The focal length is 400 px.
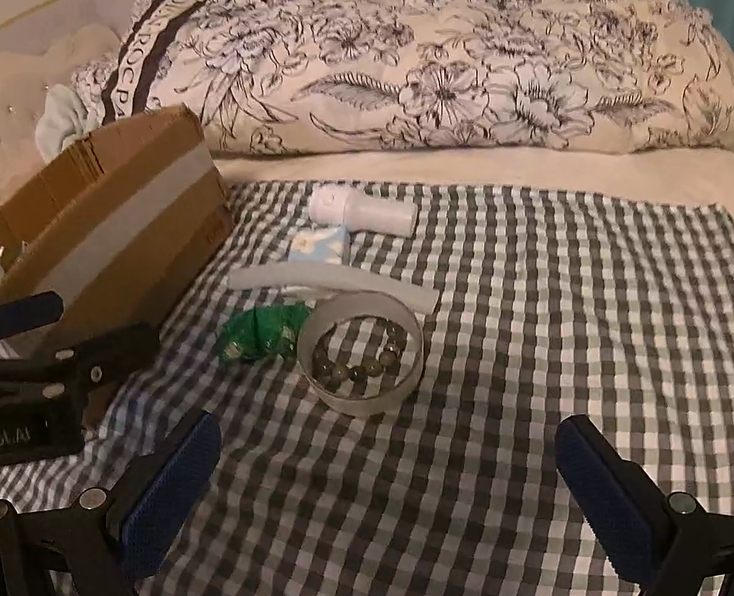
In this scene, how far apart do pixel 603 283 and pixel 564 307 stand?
0.044m

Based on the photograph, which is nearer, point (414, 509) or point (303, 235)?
point (414, 509)

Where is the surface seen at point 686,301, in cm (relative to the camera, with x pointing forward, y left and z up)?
(24.4, -25.0, -0.3)

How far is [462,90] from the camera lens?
413 mm

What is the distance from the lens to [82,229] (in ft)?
0.786

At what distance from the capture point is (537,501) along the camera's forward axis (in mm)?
191

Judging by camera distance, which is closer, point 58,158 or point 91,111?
point 58,158

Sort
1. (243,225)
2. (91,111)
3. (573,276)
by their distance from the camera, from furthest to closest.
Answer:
(91,111)
(243,225)
(573,276)

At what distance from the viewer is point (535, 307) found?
11.13 inches

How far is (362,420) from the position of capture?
251 mm

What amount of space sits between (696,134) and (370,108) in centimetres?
43.6

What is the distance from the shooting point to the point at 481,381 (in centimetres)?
25.3

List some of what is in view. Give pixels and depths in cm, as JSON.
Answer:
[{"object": "floral duvet", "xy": [455, 57], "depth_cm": 41.5}]

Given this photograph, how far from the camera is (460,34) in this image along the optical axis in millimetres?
419

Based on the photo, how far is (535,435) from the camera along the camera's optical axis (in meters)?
0.219

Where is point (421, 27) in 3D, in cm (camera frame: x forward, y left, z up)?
(43.3, -6.6, 35.1)

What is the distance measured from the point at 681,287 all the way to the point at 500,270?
159 millimetres

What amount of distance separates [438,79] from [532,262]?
0.261m
